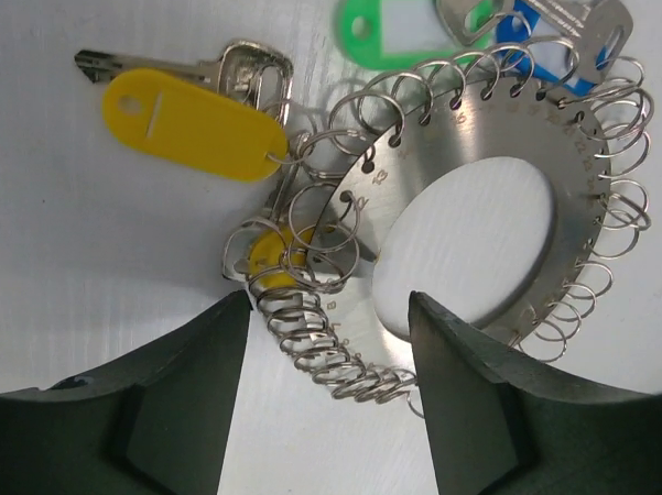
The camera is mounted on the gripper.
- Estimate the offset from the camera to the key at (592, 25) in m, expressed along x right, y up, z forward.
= (0.086, 0.074, 0.141)
